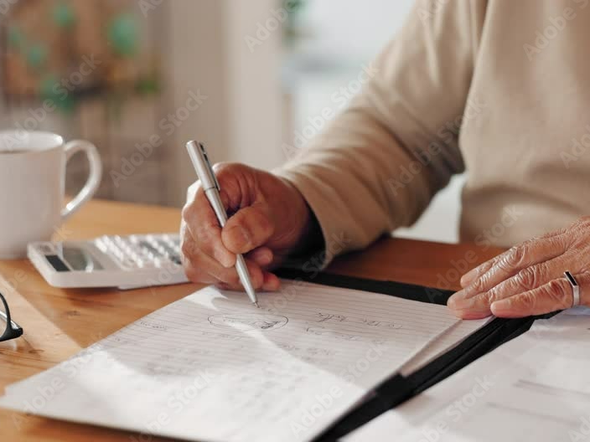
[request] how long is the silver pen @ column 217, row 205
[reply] approximately 0.14 m
